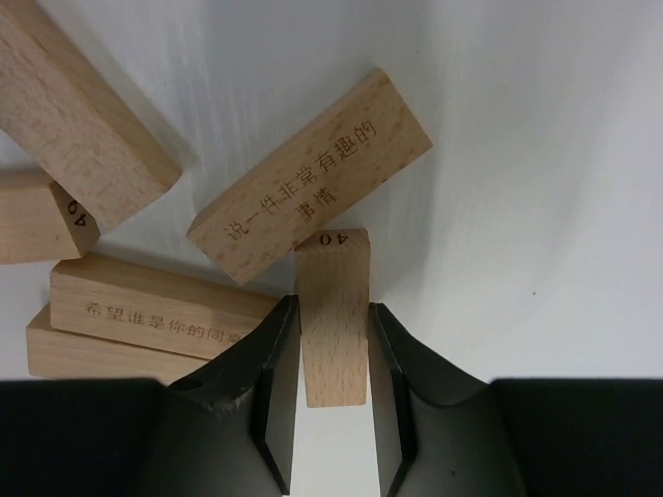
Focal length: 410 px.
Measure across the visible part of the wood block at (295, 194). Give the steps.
Actual size ≈ 7.3 cm
Endpoints: (214, 261), (406, 106)
Apparent size = sqrt((406 - 214)^2 + (261 - 106)^2) = 247 px
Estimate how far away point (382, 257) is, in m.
0.147
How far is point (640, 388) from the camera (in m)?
0.033
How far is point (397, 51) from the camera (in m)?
0.112
